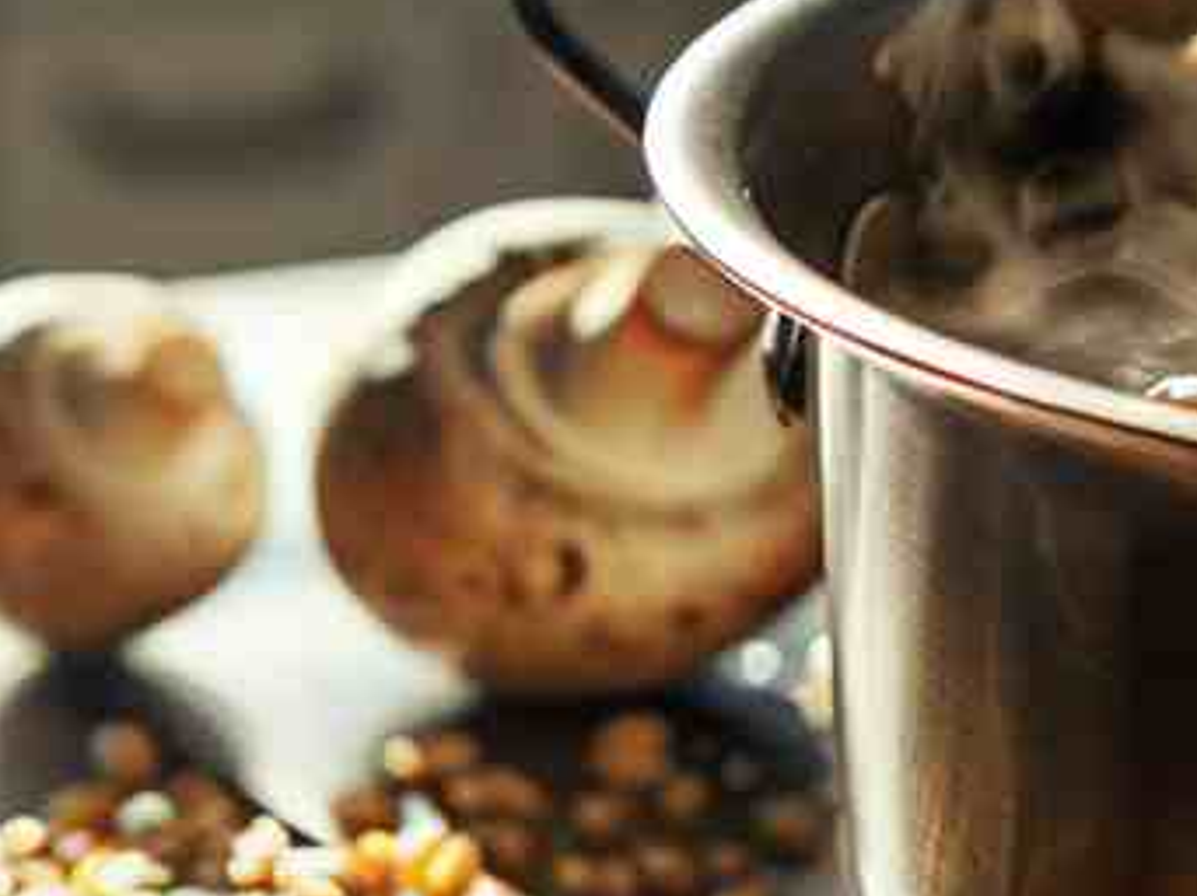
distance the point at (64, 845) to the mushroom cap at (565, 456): 3.0 inches
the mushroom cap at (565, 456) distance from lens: 46.9 inches
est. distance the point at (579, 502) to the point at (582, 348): 0.7 inches
